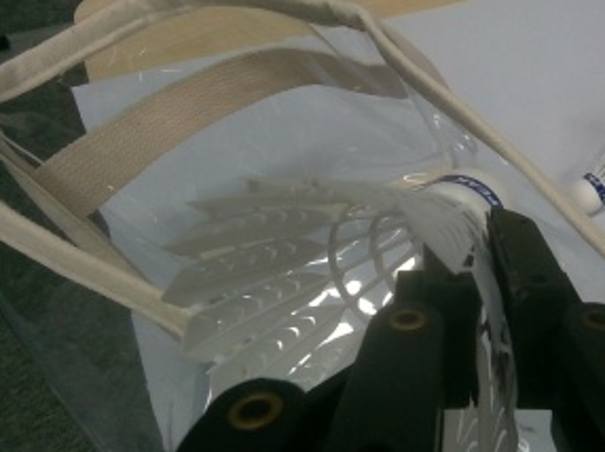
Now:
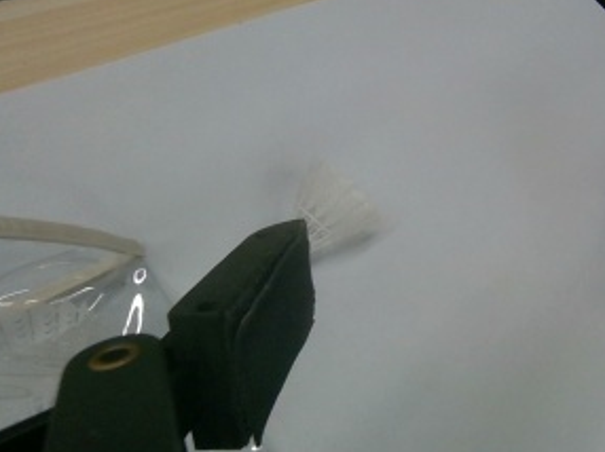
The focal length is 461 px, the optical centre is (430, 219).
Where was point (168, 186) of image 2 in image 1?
[495, 115]
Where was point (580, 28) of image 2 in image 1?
out of view
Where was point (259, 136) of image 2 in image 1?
[568, 86]
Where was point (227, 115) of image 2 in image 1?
[544, 62]
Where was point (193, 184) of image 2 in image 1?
[515, 118]
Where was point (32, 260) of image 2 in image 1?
[402, 154]
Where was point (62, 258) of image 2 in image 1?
[421, 157]
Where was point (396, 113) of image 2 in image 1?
out of view
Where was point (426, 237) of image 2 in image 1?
out of view
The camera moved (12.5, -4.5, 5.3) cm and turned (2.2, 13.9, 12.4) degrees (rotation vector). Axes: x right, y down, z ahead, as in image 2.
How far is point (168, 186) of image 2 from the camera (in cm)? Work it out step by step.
In image 1: (495, 115)
Lens distortion: small
Without the rotation = (495, 115) rotated by (-2.2, -13.9, -12.4) degrees = (362, 134)
Shift in x = 362 - 168 = 194 px
Pixels from centre = 362 - 430 = -68 px
Depth = (focal length * move right - pixels from centre * move ahead) / shift = (461 * 12.5 - (-68) * 5.3) / 194 = (5762.5 - (-360.4)) / 194 = 6122.9 / 194 = 31.6 cm
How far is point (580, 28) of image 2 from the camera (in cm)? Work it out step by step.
In image 1: out of view, so can't triangulate
Depth by eye: about 52.7 cm
